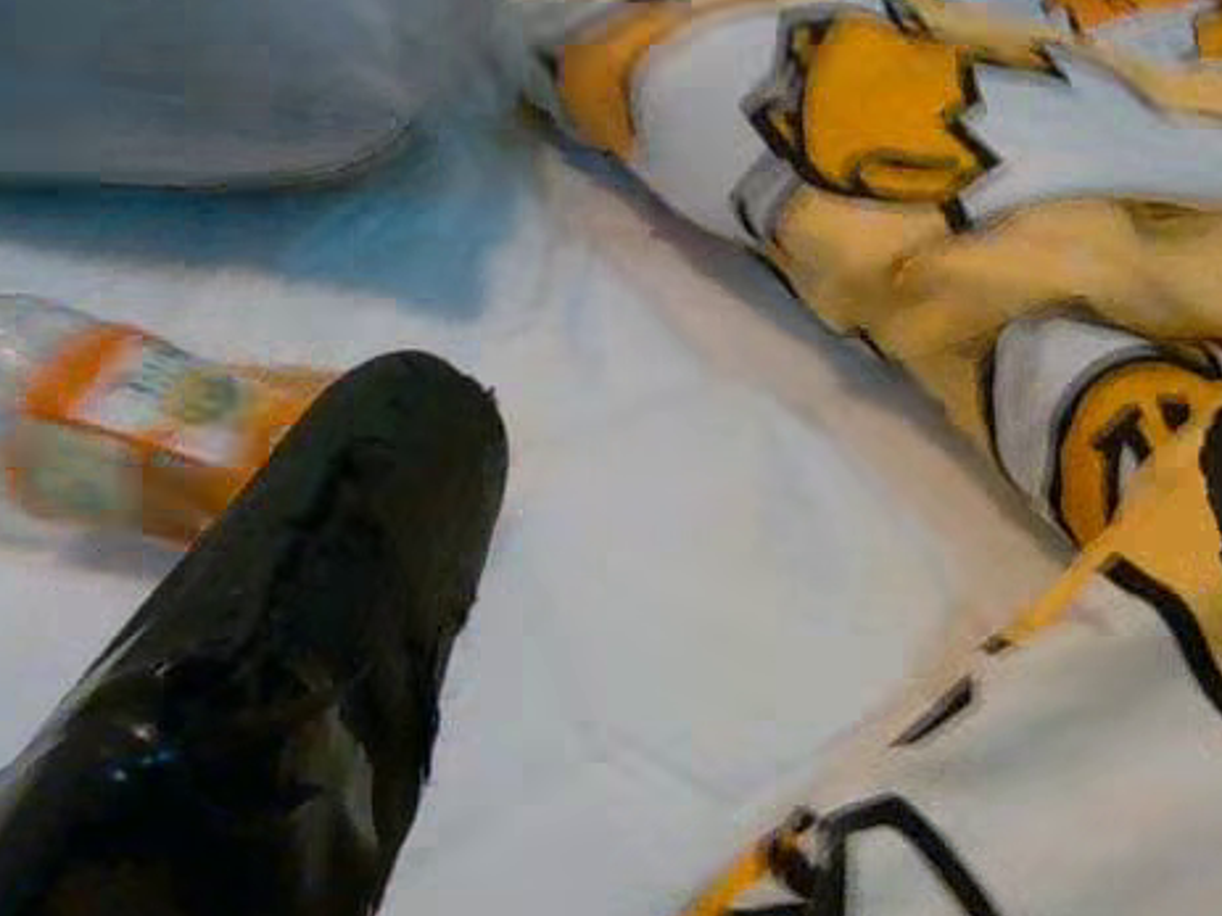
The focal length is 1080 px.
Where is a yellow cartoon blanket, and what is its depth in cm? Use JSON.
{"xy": [1120, 159], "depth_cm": 32.7}
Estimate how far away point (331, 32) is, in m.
0.319
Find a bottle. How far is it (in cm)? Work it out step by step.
Pixel: (91, 407)
Edge pixels: (84, 529), (135, 327)
Size in pixels = sqrt((135 - 84)**2 + (529 - 327)**2) = 208 px
Real size ~ 5.2 cm
Depth = focal length * real size / size in pixels = 1080 * 5.2 / 208 = 27.0 cm
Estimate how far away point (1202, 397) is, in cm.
27.6
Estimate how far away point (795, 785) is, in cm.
24.9
